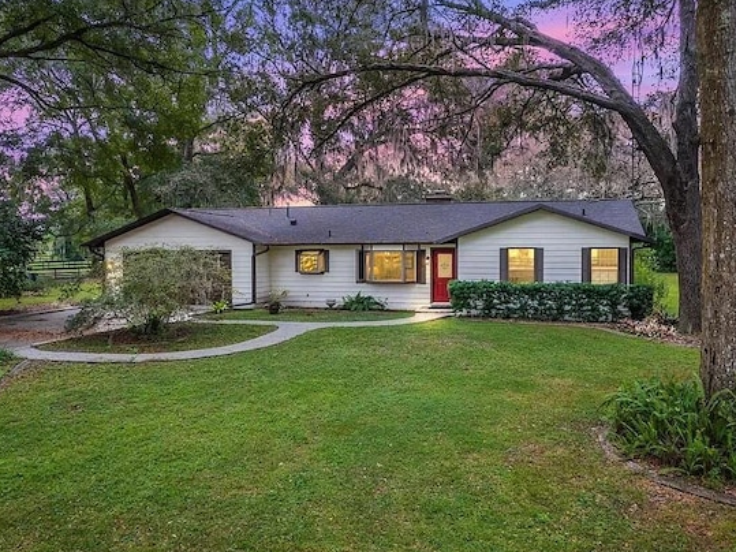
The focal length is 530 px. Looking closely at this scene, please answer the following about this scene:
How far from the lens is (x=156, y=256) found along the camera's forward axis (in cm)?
1035

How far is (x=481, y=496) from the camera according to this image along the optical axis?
3.77 m

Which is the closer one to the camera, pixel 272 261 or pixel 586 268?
pixel 586 268

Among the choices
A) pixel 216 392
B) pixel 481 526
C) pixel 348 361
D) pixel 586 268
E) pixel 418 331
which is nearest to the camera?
pixel 481 526

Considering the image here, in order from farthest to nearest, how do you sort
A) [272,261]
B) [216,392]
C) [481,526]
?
[272,261]
[216,392]
[481,526]

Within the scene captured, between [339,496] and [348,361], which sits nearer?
[339,496]

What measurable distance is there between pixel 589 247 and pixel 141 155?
37.2 feet

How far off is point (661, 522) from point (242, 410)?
4099mm

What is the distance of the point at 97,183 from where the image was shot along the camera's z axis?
18157 mm

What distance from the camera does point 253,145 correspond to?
1091 cm

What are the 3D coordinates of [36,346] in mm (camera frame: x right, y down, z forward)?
(-6100, 1295, 9926)

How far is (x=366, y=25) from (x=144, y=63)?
4.96 m

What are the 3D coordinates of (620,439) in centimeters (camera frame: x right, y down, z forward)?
(223, 144, 468)

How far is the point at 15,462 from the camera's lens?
451cm

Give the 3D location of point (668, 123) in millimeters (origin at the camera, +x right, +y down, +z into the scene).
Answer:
(6011, -3045, 10603)

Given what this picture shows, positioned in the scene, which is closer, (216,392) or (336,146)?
(216,392)

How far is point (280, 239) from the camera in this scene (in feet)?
52.1

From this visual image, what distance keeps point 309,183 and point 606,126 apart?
18.7 meters

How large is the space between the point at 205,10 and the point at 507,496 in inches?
406

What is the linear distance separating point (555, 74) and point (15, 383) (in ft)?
34.7

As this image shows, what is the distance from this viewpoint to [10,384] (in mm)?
7175

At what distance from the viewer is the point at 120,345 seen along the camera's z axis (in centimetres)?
999

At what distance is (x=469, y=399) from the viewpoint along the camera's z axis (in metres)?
6.16
